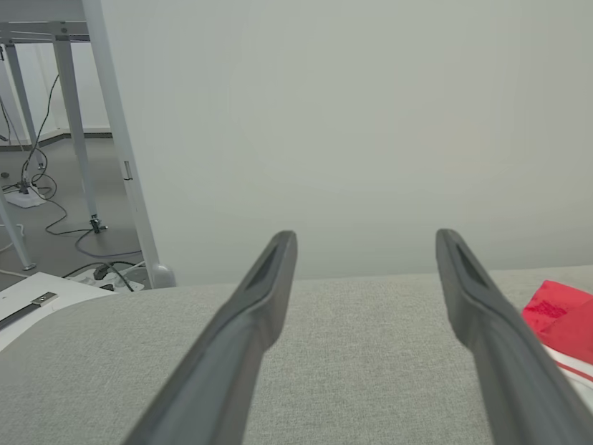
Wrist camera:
Work out how far the spot at column 329, row 35 is from the camera's viewpoint. No need to be exact.
Answer:
Roughly 49cm
How far back is the spot at column 566, row 258 relative to the spot at column 288, row 259, as seen by the camera? No need to be exact.
Answer:
Roughly 50cm
between the spot at column 12, row 65 and the spot at column 137, row 372 which is further from camera
Answer:
The spot at column 12, row 65
